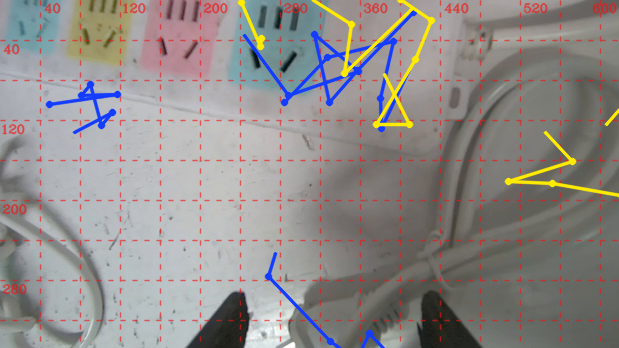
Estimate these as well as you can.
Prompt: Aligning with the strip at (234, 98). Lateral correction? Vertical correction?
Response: left 36 mm / up 51 mm

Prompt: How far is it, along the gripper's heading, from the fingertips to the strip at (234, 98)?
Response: about 43 mm

